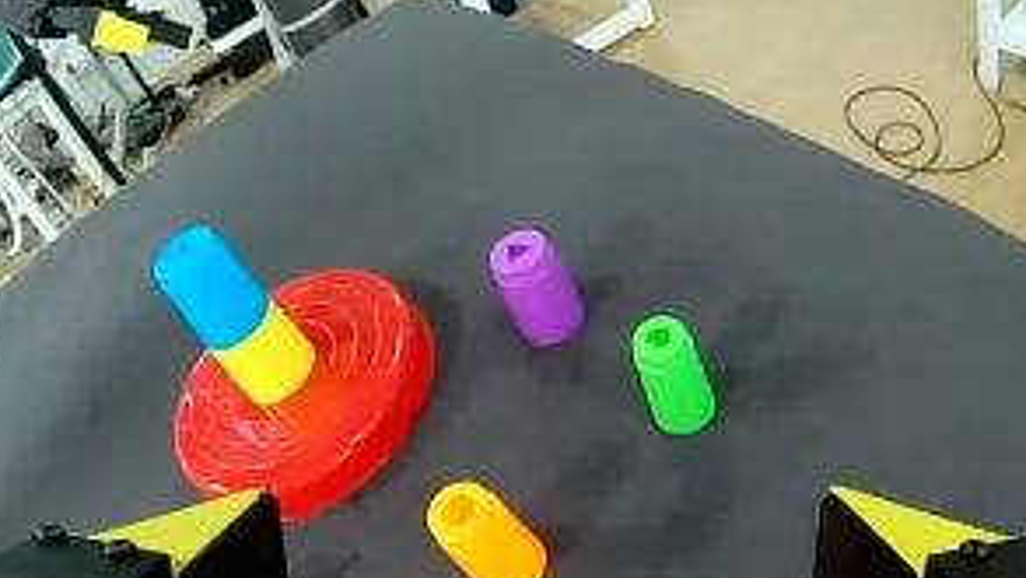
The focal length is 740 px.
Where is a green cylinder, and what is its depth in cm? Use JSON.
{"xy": [681, 404], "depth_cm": 31.3}
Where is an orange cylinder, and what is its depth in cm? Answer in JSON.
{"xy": [495, 548], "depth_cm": 26.6}
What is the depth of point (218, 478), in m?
0.36
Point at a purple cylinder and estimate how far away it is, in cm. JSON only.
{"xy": [527, 267], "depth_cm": 36.4}
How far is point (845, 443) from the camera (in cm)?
29.3
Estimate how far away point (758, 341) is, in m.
0.35
